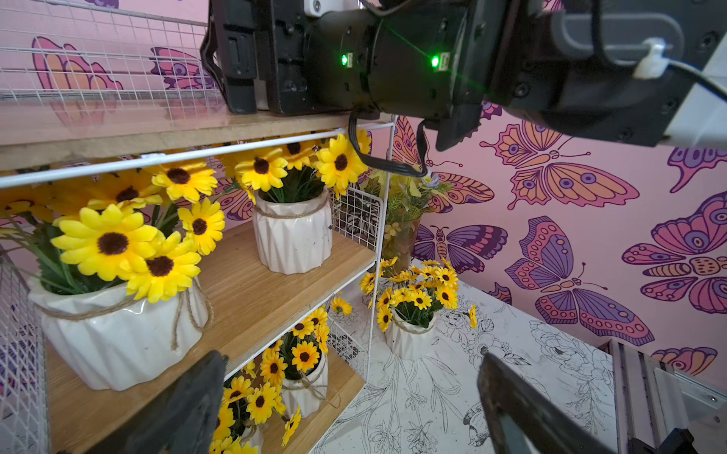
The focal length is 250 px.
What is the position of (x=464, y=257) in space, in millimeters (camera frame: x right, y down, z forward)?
(309, 91, 698)

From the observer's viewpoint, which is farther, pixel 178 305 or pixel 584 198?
pixel 584 198

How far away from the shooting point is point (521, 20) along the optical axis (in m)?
0.115

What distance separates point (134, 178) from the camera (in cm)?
14.4

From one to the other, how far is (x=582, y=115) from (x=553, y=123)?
10mm

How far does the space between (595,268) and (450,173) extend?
344mm

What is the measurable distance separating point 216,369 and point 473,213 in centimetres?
66.3

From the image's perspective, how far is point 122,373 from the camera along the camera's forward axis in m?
0.175

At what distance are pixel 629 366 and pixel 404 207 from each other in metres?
0.509

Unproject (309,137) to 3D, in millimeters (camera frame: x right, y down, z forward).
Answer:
(-31, -58, 184)

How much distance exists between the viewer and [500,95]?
4.98 inches

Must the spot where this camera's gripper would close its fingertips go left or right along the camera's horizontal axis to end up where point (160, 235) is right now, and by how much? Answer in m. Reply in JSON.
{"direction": "left", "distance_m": 0.110}

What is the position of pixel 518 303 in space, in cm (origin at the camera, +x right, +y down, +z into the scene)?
(42.1, 19.3, 64.1)

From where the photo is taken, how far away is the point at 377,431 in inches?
15.16

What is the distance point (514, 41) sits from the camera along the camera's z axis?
119mm

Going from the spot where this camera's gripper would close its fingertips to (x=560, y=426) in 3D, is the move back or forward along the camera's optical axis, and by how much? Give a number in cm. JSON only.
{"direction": "back", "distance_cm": 3.2}

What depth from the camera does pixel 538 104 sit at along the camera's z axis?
0.382ft

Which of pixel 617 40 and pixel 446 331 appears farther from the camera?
pixel 446 331

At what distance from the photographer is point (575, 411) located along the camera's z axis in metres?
0.417

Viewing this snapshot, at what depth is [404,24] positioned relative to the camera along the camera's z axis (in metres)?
0.131

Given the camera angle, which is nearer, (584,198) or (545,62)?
(545,62)

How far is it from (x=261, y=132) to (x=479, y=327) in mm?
580

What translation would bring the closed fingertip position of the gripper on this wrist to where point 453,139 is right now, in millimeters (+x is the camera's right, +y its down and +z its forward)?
(56, -94, 46)

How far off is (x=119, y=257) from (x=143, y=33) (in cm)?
48.6

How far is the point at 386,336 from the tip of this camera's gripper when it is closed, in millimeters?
465

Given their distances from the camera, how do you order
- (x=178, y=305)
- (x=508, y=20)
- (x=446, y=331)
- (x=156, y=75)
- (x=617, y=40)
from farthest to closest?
1. (x=446, y=331)
2. (x=156, y=75)
3. (x=178, y=305)
4. (x=508, y=20)
5. (x=617, y=40)

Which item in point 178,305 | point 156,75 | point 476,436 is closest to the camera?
point 178,305
